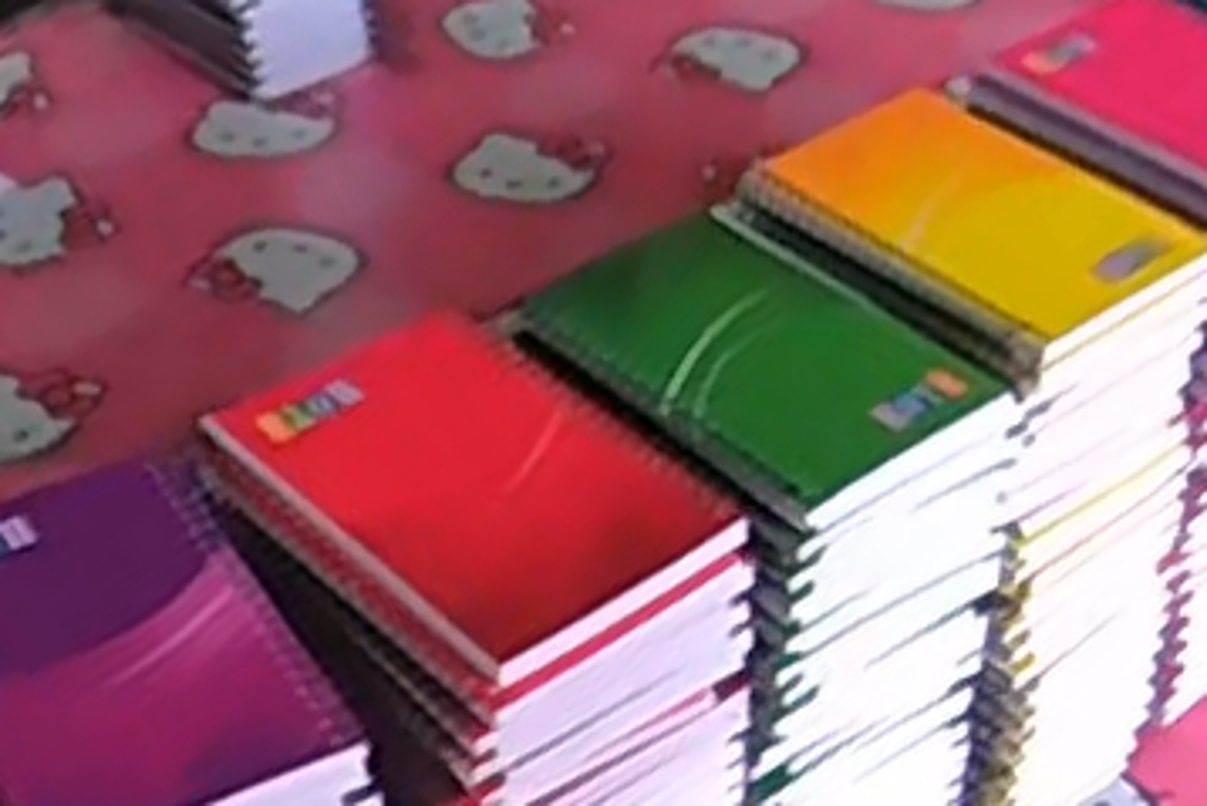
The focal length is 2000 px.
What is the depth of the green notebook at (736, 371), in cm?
58.3
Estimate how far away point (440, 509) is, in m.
0.53
